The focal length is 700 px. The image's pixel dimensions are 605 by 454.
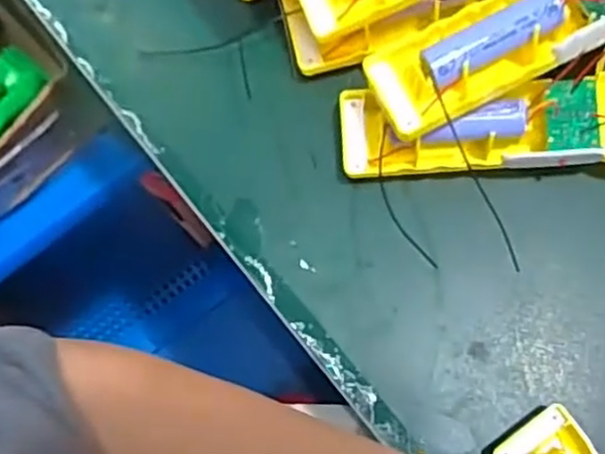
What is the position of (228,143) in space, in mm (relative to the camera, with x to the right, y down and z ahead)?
(-35, -40, 385)

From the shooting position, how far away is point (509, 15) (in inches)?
12.86

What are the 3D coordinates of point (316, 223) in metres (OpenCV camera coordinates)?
(0.009, 0.000, 0.369)

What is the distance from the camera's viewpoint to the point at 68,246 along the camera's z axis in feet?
3.420

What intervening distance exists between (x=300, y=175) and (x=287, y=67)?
0.056 metres

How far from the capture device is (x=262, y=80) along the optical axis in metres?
0.388

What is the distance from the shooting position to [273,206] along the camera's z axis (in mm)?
373

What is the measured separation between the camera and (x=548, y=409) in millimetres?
325

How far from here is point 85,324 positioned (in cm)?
106.5

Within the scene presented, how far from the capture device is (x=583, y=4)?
1.081 feet

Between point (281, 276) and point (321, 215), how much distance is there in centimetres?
3.8

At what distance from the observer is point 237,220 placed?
0.375 m

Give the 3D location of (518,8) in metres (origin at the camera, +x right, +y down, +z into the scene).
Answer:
(0.099, -0.095, 0.327)

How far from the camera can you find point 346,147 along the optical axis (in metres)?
0.364

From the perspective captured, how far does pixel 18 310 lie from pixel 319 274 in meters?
0.786

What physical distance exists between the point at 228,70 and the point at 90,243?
2.337 ft
